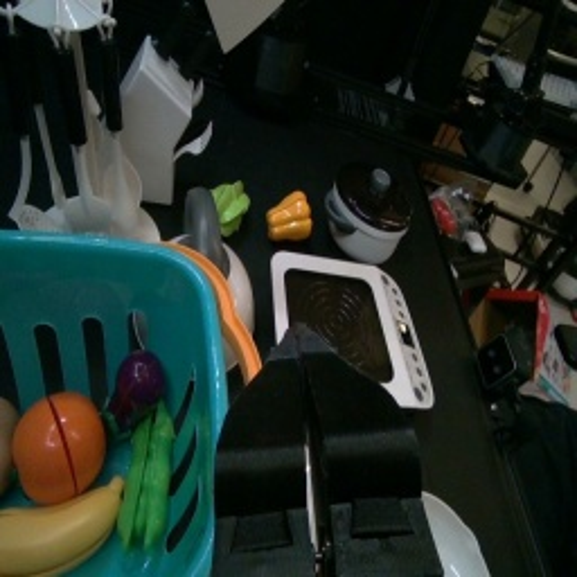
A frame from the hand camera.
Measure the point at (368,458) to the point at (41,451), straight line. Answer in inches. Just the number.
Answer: 11.5
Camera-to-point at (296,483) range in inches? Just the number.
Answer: 2.7
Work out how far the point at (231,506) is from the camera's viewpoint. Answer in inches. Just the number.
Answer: 2.7
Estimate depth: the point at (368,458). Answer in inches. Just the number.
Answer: 2.7
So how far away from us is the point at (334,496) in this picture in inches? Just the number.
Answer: 2.7
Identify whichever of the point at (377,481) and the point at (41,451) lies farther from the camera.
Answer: point at (41,451)
